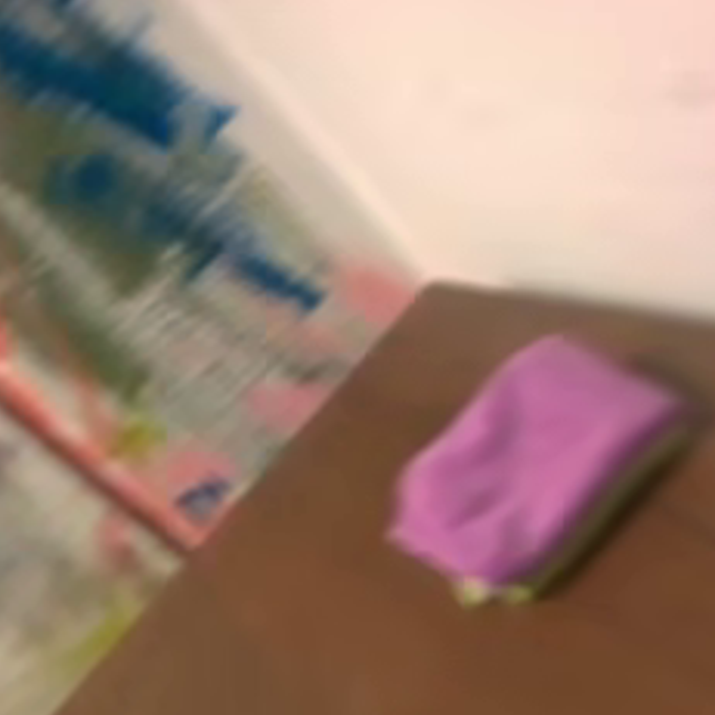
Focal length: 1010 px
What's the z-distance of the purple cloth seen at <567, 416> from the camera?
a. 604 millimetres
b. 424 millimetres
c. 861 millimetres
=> a
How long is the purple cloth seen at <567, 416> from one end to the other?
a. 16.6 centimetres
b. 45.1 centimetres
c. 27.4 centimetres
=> a
